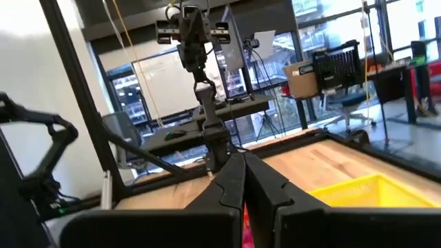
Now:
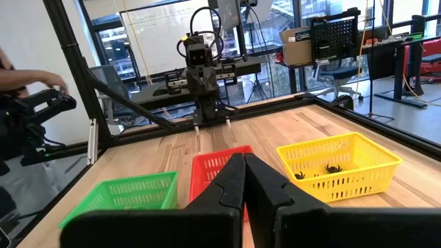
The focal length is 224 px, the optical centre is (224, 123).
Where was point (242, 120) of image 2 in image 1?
hidden
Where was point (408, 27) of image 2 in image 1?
[410, 51]
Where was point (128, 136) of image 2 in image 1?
[141, 186]
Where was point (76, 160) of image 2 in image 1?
hidden
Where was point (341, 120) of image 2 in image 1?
[359, 156]
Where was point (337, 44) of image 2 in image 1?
[341, 74]
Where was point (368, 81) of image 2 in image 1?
[378, 106]
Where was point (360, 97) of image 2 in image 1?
[373, 123]
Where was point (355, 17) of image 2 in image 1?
[355, 48]
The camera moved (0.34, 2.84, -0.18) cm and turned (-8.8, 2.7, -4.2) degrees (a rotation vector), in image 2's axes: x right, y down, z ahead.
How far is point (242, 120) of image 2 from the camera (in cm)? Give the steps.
Same point in image 1: hidden, so can't triangulate
Depth ≈ 76.8 cm
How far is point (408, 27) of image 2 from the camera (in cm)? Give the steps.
Same point in image 1: (410, 51)
Lens distortion: small
With the camera's turn undone = (410, 51) rotated by (8.8, -2.7, 4.2) degrees = (409, 29)
Parallax in y = 29 − 27 = 2 px, too small to triangulate
Depth ≈ 384.9 cm
